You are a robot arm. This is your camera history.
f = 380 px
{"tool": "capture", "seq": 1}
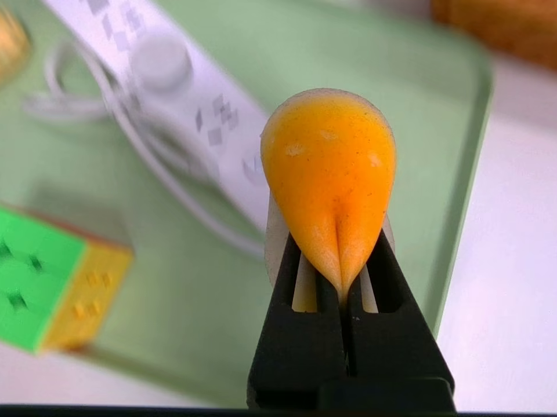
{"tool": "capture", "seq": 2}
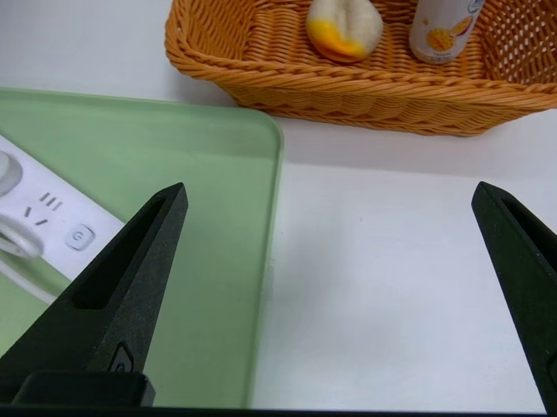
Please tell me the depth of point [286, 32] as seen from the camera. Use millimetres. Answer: Roughly 369 mm.
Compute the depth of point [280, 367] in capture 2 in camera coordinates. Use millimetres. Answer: Somewhere near 248 mm.
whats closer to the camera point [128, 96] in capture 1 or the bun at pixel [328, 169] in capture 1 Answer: The nearer one is the bun at pixel [328, 169] in capture 1.
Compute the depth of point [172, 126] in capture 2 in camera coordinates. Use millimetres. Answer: Roughly 333 mm from the viewpoint.
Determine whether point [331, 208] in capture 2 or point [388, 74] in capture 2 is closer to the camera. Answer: That's point [388, 74] in capture 2.
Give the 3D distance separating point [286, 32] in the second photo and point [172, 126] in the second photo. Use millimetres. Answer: Looks like 146 mm.
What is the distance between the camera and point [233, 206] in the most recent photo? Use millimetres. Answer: The depth is 299 mm.
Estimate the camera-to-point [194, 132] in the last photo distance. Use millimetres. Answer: Maybe 330 mm.
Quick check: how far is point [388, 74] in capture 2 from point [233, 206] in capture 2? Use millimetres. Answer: About 148 mm, straight-line.
